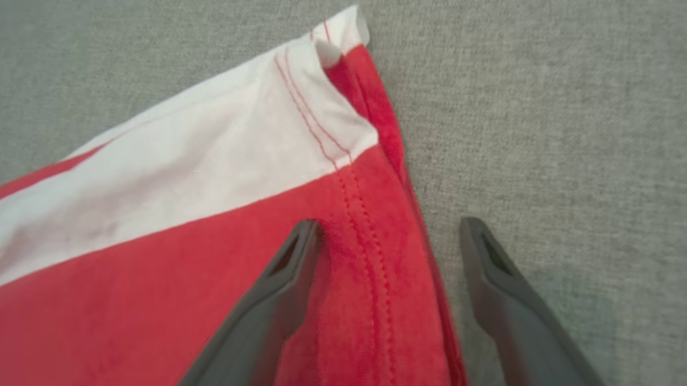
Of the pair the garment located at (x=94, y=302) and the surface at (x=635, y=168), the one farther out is the garment located at (x=94, y=302).
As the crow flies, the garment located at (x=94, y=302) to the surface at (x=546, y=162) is 147 millimetres.
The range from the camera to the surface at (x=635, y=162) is 85 millimetres.
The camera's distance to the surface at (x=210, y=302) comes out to 110 millimetres.
